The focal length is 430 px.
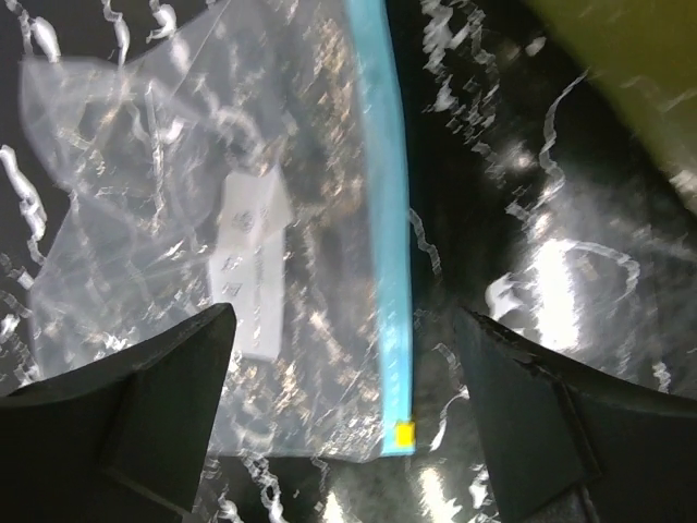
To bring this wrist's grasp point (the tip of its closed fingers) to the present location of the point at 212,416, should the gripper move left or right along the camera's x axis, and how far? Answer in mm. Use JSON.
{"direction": "left", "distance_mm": 40}

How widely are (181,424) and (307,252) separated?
0.112 m

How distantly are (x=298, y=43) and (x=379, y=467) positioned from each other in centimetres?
21.4

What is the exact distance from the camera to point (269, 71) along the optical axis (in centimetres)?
18.5

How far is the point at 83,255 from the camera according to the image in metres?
0.242

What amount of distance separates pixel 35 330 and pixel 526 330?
0.293 metres

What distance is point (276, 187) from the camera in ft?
0.655

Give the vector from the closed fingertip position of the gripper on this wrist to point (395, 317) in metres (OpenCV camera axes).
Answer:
(0.024, 0.005, 0.053)

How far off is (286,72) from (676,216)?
0.548 ft

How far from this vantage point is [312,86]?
7.17 inches

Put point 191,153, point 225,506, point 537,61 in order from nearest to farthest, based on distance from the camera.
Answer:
point 537,61, point 191,153, point 225,506

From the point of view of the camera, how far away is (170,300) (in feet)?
0.770

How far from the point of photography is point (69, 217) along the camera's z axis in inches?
9.32

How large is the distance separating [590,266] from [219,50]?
7.29 inches

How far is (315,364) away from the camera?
0.222 meters

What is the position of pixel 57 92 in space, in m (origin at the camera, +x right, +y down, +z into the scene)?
(-0.151, -0.089, 0.216)

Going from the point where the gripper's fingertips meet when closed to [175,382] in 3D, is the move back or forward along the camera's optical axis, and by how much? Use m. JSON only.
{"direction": "back", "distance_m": 0.049}

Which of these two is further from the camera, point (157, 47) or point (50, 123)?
point (50, 123)

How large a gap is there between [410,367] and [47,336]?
231 mm

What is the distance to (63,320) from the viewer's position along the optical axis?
0.261 meters

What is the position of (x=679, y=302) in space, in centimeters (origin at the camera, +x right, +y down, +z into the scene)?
(13.2, 1.5, 16.9)

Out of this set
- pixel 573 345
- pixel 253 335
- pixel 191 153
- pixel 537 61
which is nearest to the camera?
pixel 537 61

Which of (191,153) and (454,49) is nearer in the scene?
(454,49)

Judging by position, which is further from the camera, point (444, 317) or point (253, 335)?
point (253, 335)

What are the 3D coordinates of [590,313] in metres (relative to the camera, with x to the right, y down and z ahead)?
(0.102, 0.020, 0.179)

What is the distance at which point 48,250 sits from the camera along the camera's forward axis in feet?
0.813

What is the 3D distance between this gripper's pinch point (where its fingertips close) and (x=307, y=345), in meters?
0.077
